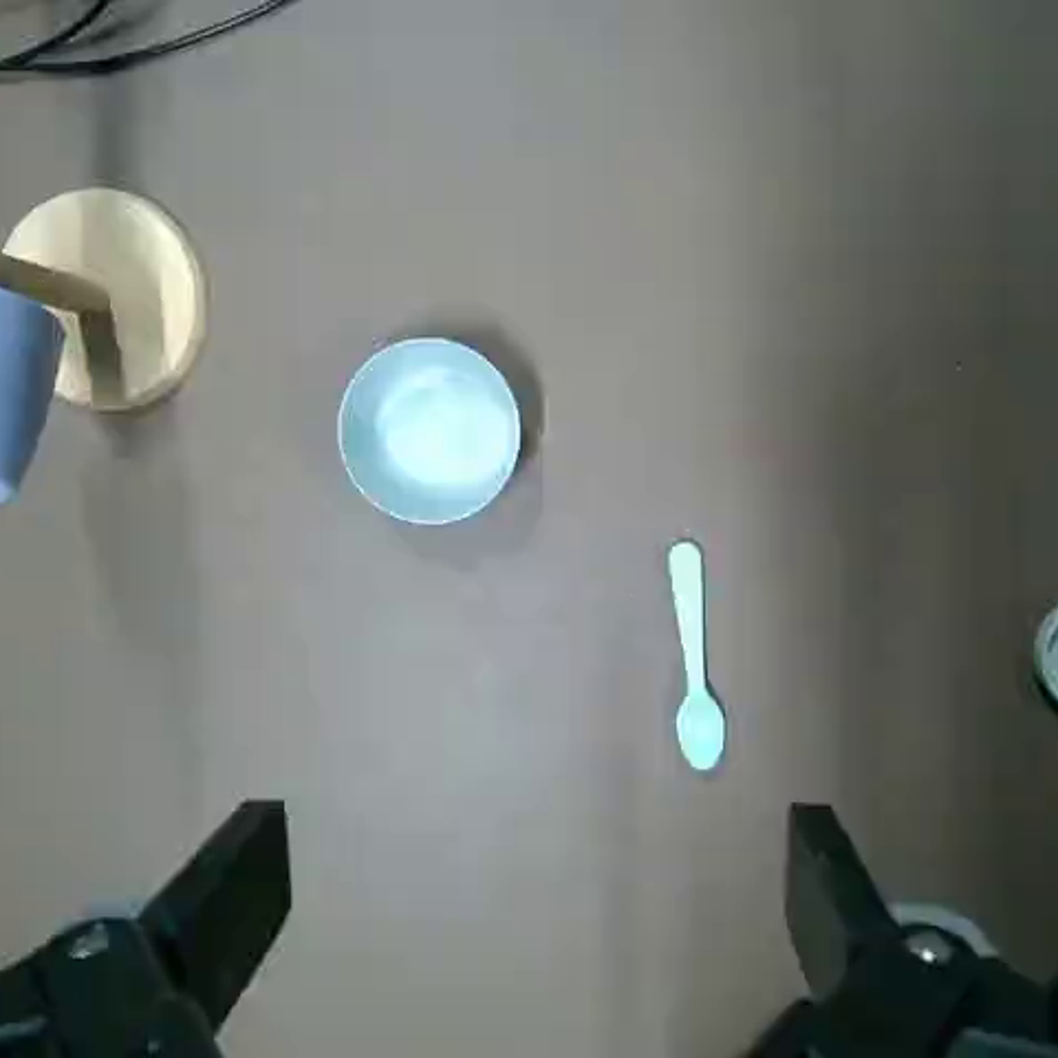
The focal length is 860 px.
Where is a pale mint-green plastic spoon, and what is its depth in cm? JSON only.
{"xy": [699, 715], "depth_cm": 60.3}
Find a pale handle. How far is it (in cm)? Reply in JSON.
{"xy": [684, 560], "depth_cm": 59.4}
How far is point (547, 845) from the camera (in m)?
0.623
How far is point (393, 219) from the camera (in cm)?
58.4
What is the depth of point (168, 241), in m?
0.585
